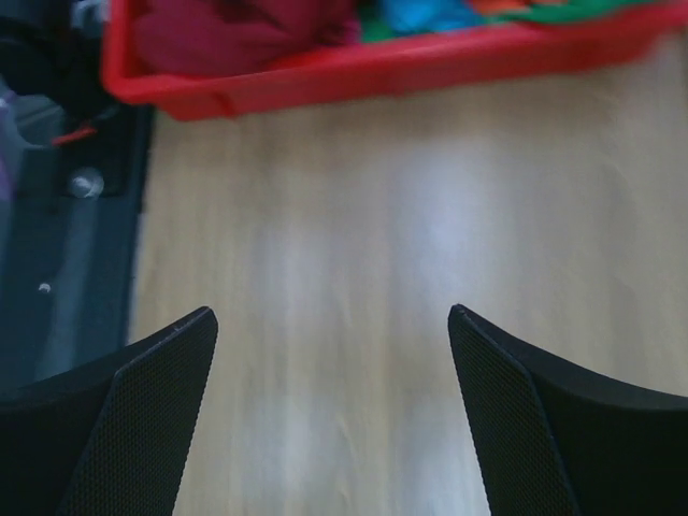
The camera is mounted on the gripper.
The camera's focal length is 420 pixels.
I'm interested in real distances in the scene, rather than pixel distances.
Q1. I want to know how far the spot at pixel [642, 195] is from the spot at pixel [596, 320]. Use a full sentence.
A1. The distance from the spot at pixel [642, 195] to the spot at pixel [596, 320] is 4.1 inches.

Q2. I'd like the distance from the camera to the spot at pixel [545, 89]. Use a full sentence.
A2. The distance between the lens and the spot at pixel [545, 89] is 13.7 inches.

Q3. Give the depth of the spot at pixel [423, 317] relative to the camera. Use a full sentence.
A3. In camera coordinates, the spot at pixel [423, 317] has a depth of 12.9 inches.

